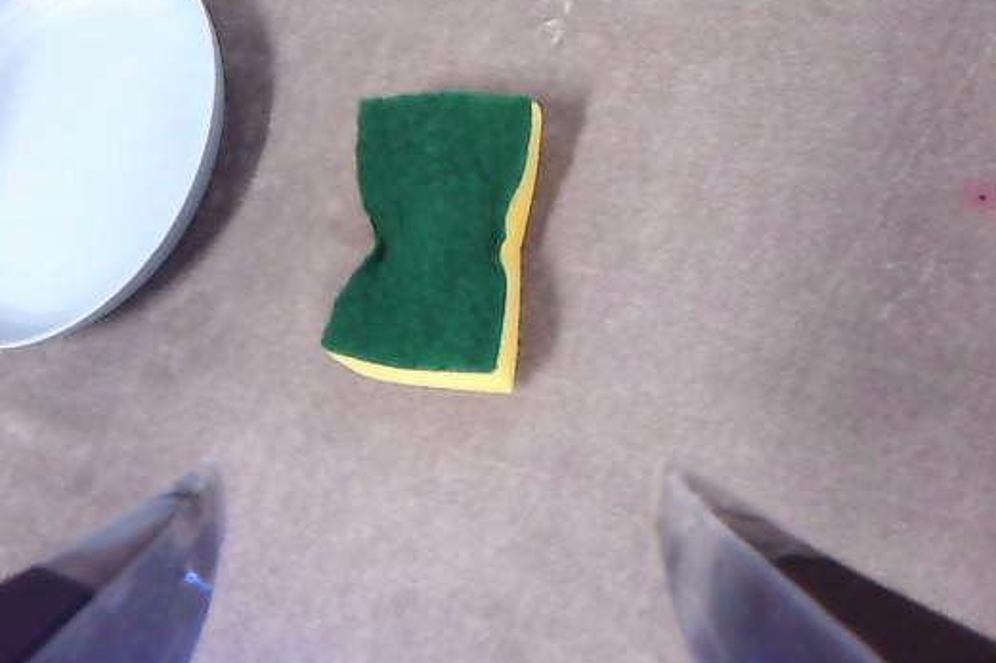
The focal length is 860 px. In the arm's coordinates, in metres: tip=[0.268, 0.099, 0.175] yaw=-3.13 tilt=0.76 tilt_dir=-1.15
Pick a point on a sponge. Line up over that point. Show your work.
Sponge: at (438, 241)
Going straight down, the gripper lands at: (619, 547)
Offset right in the picture ≈ -0.050 m
Offset up in the picture ≈ 0.101 m
Picture right, in the arm's axes = (cos(yaw), sin(yaw)) = (cos(-3.13), sin(-3.13)) = (-1.000, -0.012)
Picture up, in the arm's axes = (-sin(yaw), cos(yaw)) = (0.012, -1.000)
Move = offset right × picture right + offset up × picture up = -0.050 × (-1.000, -0.012) + 0.101 × (0.012, -1.000) = (0.051, -0.100) m
Goal = tip + move = (0.268, 0.099) + (0.051, -0.100) = (0.319, -0.001) m
Length of the move = √(0.051² + (-0.100)²) = 0.112 m
Lined up already (within 0.02 m)? 0.112 ≥ 0.02, so no
